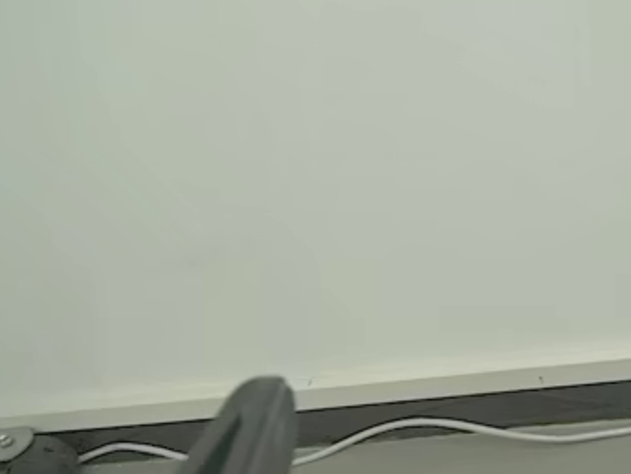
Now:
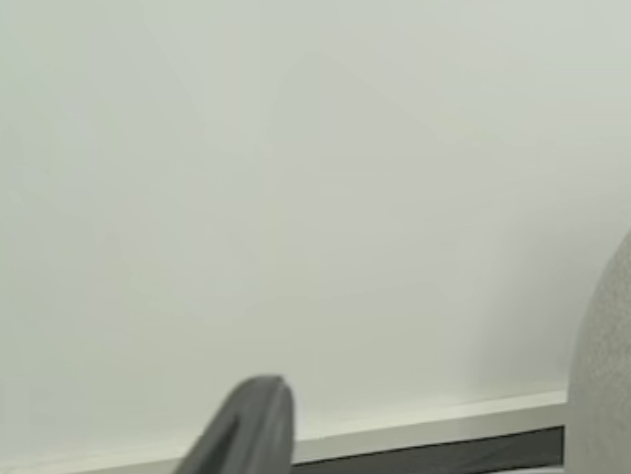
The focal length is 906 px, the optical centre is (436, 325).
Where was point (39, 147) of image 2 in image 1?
[370, 96]
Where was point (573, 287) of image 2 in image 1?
out of view
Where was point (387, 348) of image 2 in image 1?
out of view
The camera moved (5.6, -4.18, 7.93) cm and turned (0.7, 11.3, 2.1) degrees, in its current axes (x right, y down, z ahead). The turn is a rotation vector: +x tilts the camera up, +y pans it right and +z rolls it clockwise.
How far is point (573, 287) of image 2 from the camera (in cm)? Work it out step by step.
In image 1: out of view, so can't triangulate
Depth by eye ≈ 59.5 cm
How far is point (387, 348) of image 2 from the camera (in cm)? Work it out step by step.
In image 1: out of view, so can't triangulate
Depth by eye ≈ 61.1 cm
